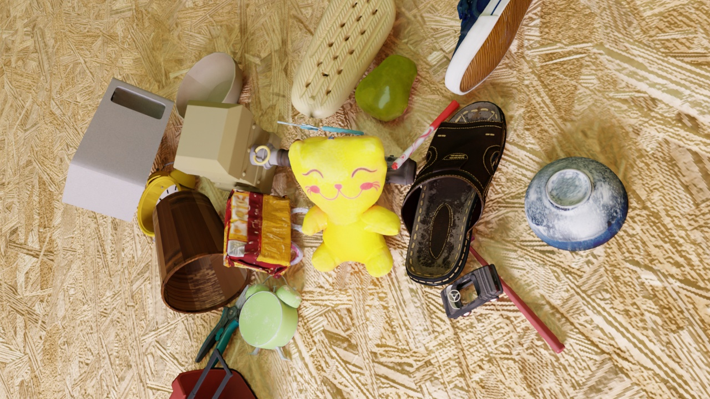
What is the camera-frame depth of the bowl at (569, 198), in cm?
58.4
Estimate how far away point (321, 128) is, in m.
0.788
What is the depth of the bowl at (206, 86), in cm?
98.1
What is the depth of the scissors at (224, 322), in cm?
78.9
